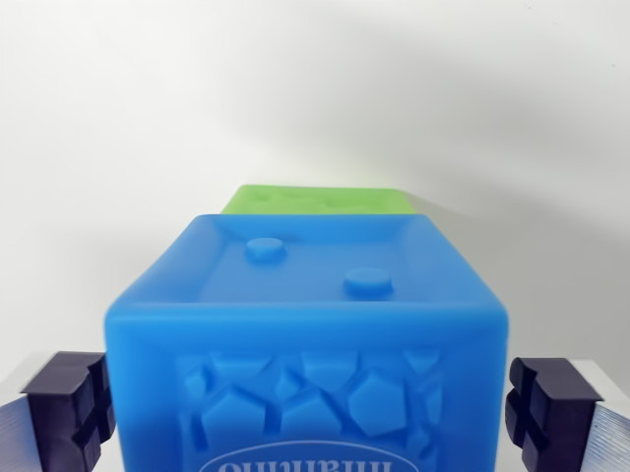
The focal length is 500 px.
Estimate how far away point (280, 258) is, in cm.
9.1
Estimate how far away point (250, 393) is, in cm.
6.8
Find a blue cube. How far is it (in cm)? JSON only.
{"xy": [285, 343], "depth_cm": 6.6}
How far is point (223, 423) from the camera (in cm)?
6.8
